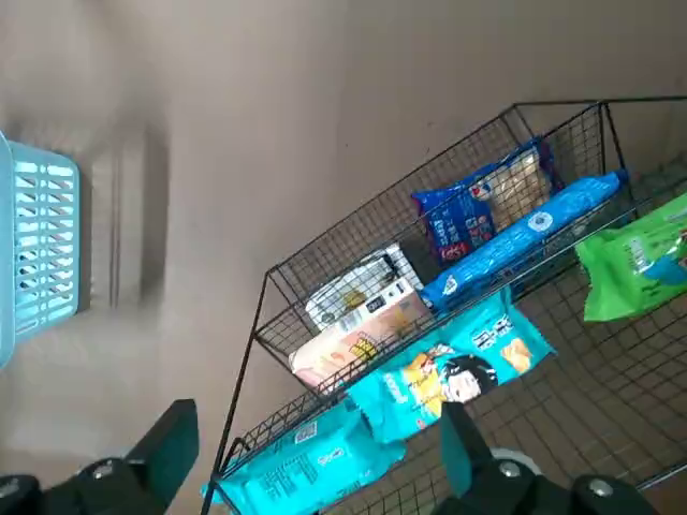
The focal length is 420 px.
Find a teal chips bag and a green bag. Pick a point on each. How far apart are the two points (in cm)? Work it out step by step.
Teal chips bag: at (451, 370), depth ≈ 24.3 cm
Green bag: at (634, 263), depth ≈ 22.6 cm
Offset across the image ≈ 11.5 cm
Depth offset = 24.3 - 22.6 = 1.7 cm
Straight-line distance = √(offset across the image² + depth offset²) = √(11.5² + 1.7²) = 11.6 cm
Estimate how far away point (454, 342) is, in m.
0.243
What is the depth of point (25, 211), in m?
0.531
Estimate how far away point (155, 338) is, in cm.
67.2
